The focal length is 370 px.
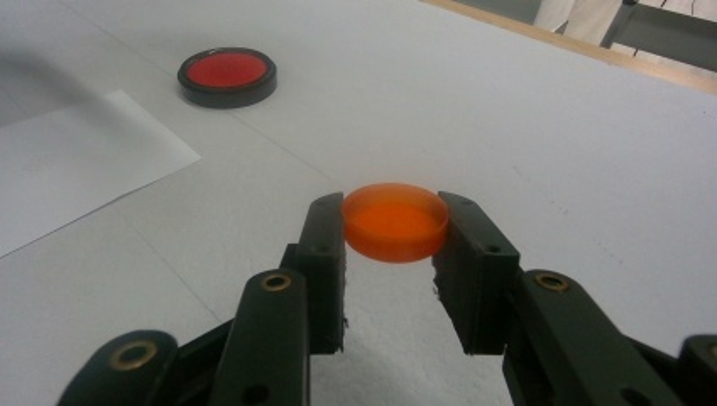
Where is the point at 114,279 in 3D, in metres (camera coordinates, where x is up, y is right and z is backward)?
(-0.033, -0.104, -0.156)

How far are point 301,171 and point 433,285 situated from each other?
0.10 metres

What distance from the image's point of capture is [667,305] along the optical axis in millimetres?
163

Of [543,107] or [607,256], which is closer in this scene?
[607,256]

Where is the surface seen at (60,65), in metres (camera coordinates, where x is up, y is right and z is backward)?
(0.105, -0.227, -0.278)

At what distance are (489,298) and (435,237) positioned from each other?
0.02 metres

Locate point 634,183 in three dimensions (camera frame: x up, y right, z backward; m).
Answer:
(0.011, 0.168, -0.221)

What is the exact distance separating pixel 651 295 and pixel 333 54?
275mm

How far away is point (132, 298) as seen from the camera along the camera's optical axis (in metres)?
0.15

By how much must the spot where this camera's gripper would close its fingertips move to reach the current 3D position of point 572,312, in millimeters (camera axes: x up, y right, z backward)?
(-11, 26, 54)

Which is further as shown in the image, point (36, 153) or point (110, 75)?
point (110, 75)

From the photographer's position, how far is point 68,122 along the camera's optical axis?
0.754 feet

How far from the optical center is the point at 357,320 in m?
0.15

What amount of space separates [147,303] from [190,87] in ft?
0.51

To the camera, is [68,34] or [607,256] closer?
[607,256]

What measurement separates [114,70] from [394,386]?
0.977 ft

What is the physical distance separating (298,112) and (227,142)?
0.05 meters

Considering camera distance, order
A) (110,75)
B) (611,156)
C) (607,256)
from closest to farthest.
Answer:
(607,256) → (611,156) → (110,75)

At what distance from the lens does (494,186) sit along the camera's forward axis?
0.21 metres

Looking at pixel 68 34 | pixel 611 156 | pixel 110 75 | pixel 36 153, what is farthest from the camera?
pixel 68 34

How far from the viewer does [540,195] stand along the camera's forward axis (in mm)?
209

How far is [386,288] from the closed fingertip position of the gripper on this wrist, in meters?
0.06

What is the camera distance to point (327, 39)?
33.8cm

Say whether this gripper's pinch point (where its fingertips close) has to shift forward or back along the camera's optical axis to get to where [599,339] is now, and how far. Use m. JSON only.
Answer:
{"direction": "back", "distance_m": 0.061}

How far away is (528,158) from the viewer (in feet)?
0.76

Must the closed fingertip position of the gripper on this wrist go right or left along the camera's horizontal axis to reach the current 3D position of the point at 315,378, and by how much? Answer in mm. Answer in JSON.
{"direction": "left", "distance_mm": 24}

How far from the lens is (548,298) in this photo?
62 millimetres
